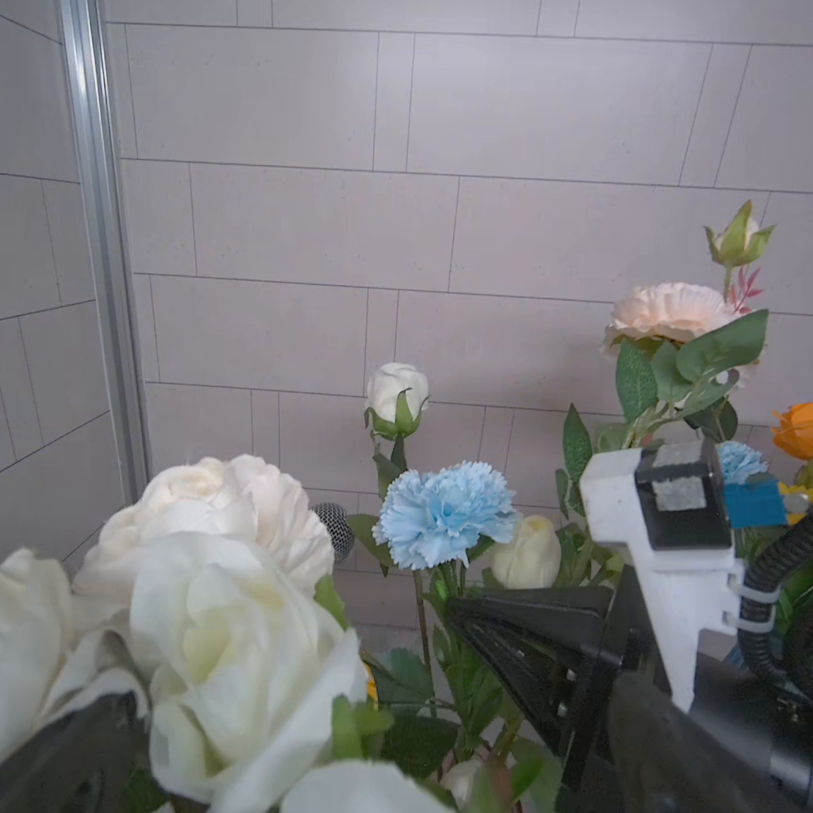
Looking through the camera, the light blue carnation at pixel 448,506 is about 9.6 inches away.
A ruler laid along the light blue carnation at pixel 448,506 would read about 2.7 inches.
